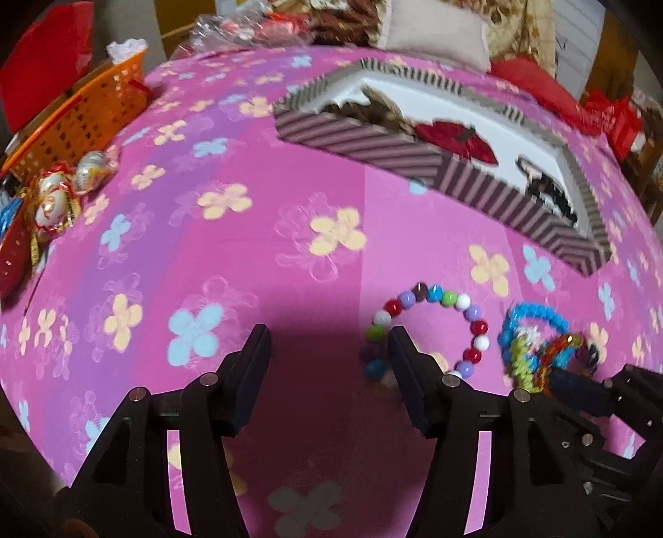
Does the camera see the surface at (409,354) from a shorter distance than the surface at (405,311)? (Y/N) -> Y
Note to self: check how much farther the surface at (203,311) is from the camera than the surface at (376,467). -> Roughly 3.9 cm
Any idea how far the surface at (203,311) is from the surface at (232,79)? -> Roughly 41.9 cm
